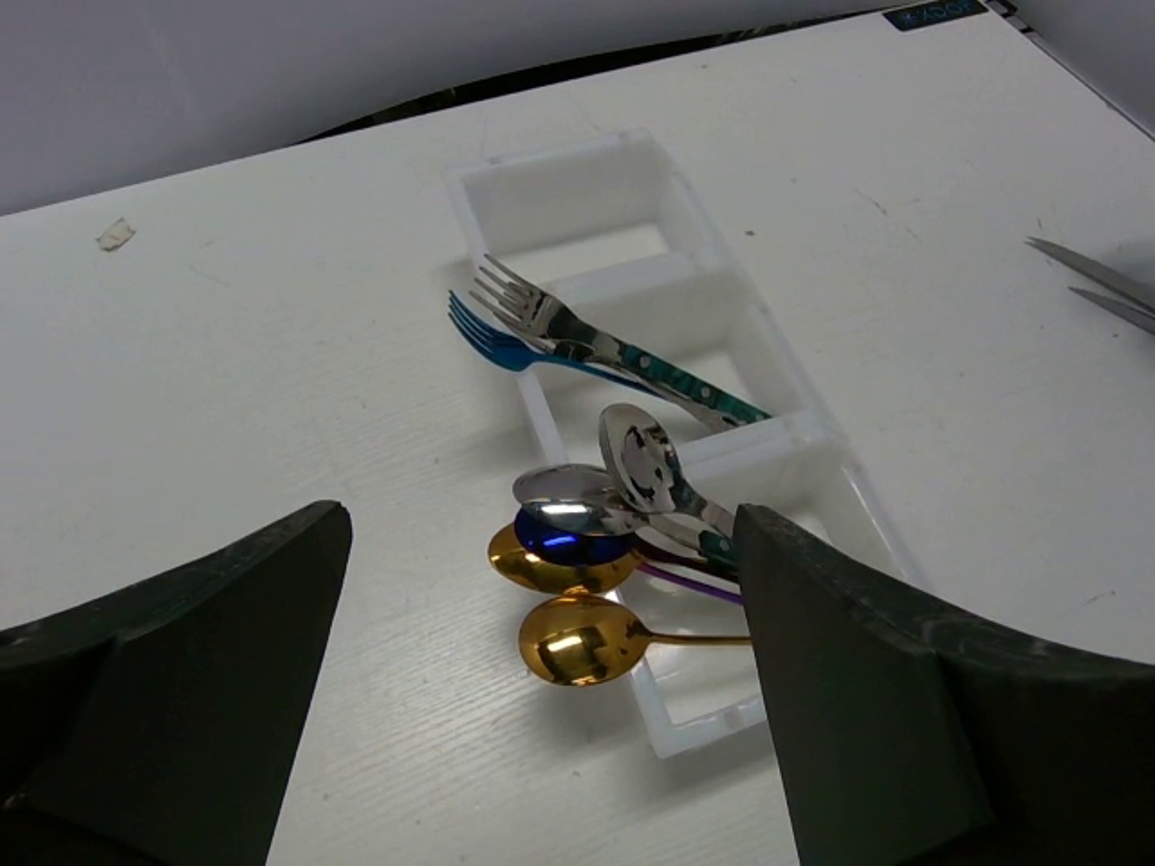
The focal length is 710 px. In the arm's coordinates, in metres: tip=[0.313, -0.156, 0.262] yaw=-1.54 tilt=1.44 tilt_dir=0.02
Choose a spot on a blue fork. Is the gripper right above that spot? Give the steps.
Blue fork: pixel (498, 347)
Spot straight below the gripper: (528, 728)
Error right in the image ≈ -0.022 m
Error up in the image ≈ 0.167 m
Image right, in the arm's axes = (cos(yaw), sin(yaw)) = (cos(-1.54), sin(-1.54)) = (0.031, -1.000)
Image up, in the arm's axes = (-sin(yaw), cos(yaw)) = (1.000, 0.031)
Move = error right × image right + error up × image up = -0.022 × (0.031, -1.000) + 0.167 × (1.000, 0.031) = (0.166, 0.027) m
Goal = tip + move = (0.313, -0.156) + (0.166, 0.027) = (0.479, -0.129) m
Length of the move = √(0.166² + 0.027²) = 0.168 m
Lined up (within 0.02 m)? 0.168 ≥ 0.02, so no
